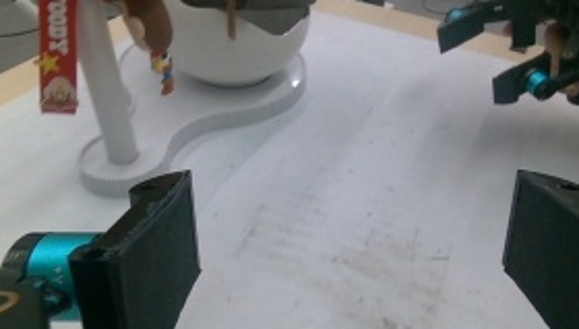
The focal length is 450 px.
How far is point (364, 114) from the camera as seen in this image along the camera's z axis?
395mm

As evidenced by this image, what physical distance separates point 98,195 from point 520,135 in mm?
341

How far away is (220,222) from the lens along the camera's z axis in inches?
11.35

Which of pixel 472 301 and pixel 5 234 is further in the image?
pixel 5 234

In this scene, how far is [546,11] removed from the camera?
1.139 feet

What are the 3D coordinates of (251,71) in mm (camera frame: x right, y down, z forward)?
(-30, -73, 364)

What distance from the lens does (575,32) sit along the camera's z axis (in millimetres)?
307

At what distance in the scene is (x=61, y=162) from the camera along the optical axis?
32.5cm

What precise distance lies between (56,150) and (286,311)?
21.3 centimetres

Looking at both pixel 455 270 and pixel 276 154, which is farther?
pixel 276 154

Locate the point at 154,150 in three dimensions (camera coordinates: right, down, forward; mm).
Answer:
(-94, -10, 320)

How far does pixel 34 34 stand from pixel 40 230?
1908 millimetres

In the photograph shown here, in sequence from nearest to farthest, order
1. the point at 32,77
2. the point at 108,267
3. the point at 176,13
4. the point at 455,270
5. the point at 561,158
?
the point at 108,267
the point at 455,270
the point at 176,13
the point at 561,158
the point at 32,77

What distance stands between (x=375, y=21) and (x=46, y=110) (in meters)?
0.460

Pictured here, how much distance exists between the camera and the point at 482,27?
37.8 cm

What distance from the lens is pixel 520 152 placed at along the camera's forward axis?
36.6 cm

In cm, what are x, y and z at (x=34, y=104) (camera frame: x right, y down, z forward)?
(-20.7, -4.8, 37.8)

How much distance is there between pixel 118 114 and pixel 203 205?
0.257ft

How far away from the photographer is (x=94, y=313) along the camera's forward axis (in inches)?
2.77

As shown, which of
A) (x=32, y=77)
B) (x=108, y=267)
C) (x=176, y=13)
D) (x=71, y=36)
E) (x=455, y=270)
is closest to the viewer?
(x=108, y=267)

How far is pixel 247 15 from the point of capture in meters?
0.321

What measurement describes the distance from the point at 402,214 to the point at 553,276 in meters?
0.218

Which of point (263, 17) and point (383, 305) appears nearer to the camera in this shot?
point (383, 305)
